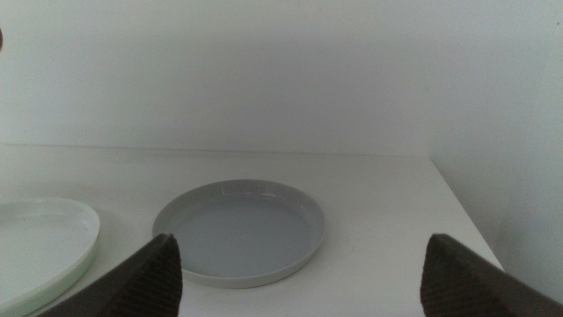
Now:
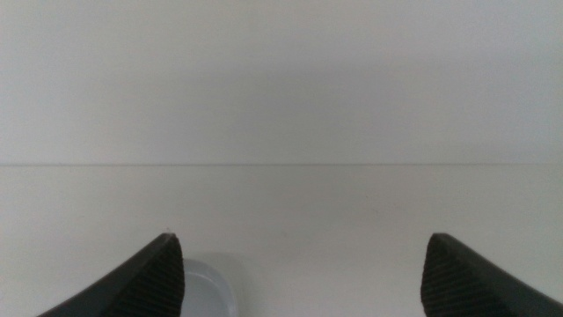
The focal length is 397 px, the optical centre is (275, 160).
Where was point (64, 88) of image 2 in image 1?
out of view
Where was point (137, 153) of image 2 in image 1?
[20, 128]
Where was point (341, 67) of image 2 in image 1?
[238, 43]
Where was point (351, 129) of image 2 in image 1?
[245, 110]
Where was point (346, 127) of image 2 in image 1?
[240, 107]
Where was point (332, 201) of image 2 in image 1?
[222, 172]
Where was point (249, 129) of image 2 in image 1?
[146, 103]
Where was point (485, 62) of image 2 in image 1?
[356, 49]
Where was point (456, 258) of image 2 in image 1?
on the gripper
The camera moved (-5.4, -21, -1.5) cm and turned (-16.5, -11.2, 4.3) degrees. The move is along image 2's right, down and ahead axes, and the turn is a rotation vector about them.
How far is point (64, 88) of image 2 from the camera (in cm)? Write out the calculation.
Match in image 1: out of view, so can't triangulate
Depth by eye ~ 63.4 cm
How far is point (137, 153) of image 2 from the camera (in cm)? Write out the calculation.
Match in image 1: (20, 128)
Lens distortion: small
Corrected for the turn = (20, 128) rotated by (16.5, 11.2, -4.3) degrees = (102, 32)
Shift in y = 32 - 153 = -121 px
Pixels from centre = 32 - 160 = -128 px
Depth = (focal length * move down - pixels from centre * move ahead) / shift = (397 * (-21) - (-128) * (-1.5)) / (-121) = (-8337 - 192) / (-121) = -8529 / (-121) = 70.5 cm
